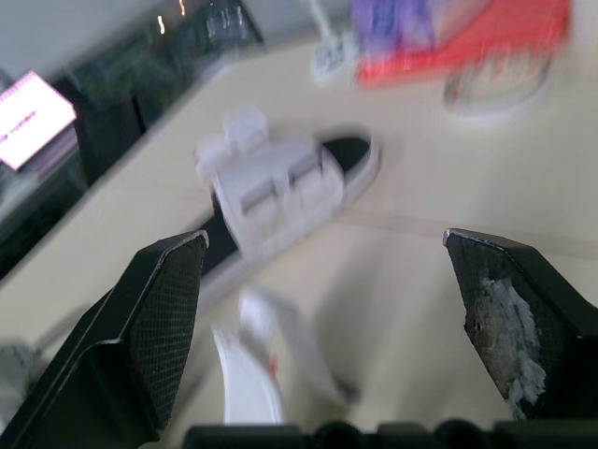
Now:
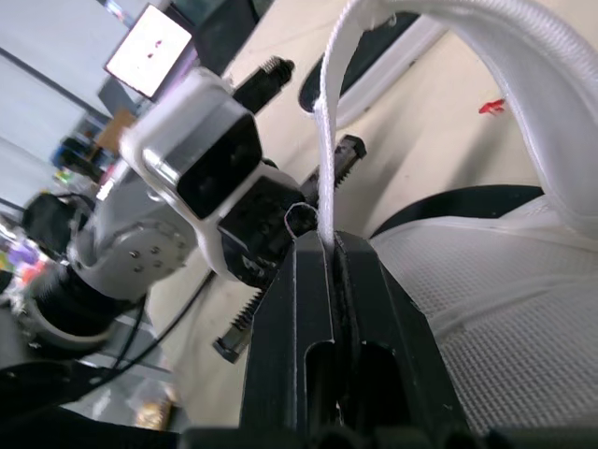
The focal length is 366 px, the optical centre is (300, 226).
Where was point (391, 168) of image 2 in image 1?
[203, 377]
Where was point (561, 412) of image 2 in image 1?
out of view
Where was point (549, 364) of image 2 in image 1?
out of view
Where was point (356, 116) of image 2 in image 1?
hidden
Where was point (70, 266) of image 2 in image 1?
out of view
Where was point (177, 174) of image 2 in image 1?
out of view
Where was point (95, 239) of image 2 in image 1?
out of view
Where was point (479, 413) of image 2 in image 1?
out of view
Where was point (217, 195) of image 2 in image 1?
out of view
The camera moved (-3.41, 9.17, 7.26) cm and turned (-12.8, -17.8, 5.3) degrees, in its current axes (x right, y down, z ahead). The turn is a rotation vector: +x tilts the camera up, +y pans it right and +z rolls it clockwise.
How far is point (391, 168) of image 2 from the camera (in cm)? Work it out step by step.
Same point in image 1: (203, 377)
Lens distortion: small
Without the rotation = (203, 377) rotated by (12.8, 17.8, -5.3) degrees = (331, 287)
Disparity in y = 287 - 168 = 119 px
Pixels from centre = 287 - 226 = 61 px
Depth = (focal length · move down - pixels from centre · move ahead) / disparity = (366 · 9.17 - 61 · 7.26) / 119 = (3356.22 - 442.86) / 119 = 2913.36 / 119 = 24.5 cm
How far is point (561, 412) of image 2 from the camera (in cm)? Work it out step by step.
Same point in image 1: out of view, so can't triangulate
Estimated depth ≈ 6.8 cm
